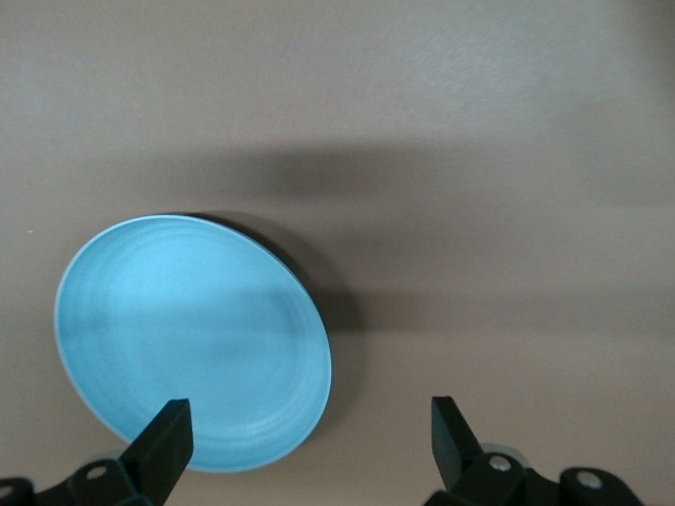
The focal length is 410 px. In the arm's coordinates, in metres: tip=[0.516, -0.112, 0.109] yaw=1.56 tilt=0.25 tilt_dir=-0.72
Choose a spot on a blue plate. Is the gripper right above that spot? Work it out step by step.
Blue plate: pixel (176, 308)
Spot straight below the gripper: (351, 289)
Offset right in the image ~ -0.130 m
Offset up in the image ~ -0.021 m
Image right, in the arm's axes = (cos(yaw), sin(yaw)) = (cos(1.56), sin(1.56)) = (0.011, 1.000)
Image up, in the arm's axes = (-sin(yaw), cos(yaw)) = (-1.000, 0.011)
Move = offset right * image right + offset up * image up = -0.130 * (0.011, 1.000) + (-0.021) * (-1.000, 0.011) = (0.020, -0.130) m
New position = tip + move = (0.516, -0.112) + (0.020, -0.130) = (0.536, -0.242) m
Distance to move = sqrt(0.020**2 + (-0.130)**2) = 0.132 m
Lined up (within 0.02 m)? 0.132 >= 0.02, so no
